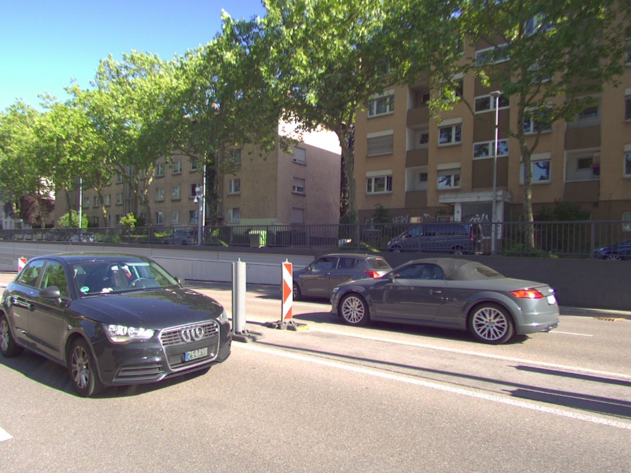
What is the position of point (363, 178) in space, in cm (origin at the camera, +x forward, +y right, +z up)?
(3152, 349, 417)

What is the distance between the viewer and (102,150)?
34.0m

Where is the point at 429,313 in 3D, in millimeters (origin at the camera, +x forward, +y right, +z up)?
(7357, 1925, -1277)

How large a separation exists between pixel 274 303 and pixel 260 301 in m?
0.71

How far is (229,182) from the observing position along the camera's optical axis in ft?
133

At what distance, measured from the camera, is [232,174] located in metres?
33.4

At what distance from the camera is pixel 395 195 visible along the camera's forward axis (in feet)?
98.2

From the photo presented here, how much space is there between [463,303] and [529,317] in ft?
3.06

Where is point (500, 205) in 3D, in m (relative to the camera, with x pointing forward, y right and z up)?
(23.94, 10.03, 1.65)

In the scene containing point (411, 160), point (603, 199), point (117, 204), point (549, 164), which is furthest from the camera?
point (117, 204)

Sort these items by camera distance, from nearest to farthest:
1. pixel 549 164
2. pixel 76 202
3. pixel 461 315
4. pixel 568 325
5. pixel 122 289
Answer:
pixel 122 289 < pixel 568 325 < pixel 461 315 < pixel 549 164 < pixel 76 202

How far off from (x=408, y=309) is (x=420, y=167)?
22682 millimetres

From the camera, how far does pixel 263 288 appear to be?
17757mm

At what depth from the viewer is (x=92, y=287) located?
6193 millimetres

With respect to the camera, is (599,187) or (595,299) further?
(599,187)

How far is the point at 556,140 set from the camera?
24.2m

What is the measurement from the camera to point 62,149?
1316 inches

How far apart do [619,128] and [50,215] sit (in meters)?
82.0

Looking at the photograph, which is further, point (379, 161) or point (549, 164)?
point (379, 161)

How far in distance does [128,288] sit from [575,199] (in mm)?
24543

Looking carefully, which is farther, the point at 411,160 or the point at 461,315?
the point at 411,160

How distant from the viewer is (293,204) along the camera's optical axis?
126ft

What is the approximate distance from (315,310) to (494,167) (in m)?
19.4
